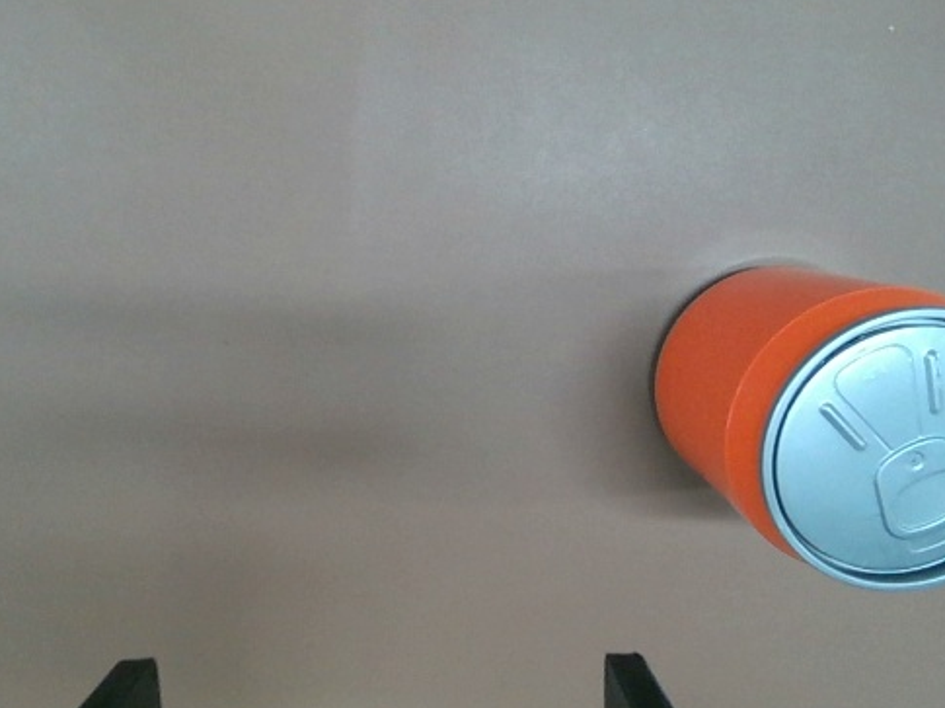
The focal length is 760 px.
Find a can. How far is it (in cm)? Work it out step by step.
Position in the image: (868, 418)
Edges: (785, 551), (922, 291)
Apparent size = √((922 - 785)² + (551 - 291)²) = 294 px
True size ≈ 16.5 cm
Distance = focal length · true size / apparent size = 760 · 16.5 / 294 = 42.7 cm
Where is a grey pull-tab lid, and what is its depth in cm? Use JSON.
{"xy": [910, 435], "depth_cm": 41.5}
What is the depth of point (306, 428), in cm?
63.8
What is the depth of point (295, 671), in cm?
69.4
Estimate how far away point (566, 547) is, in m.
0.657
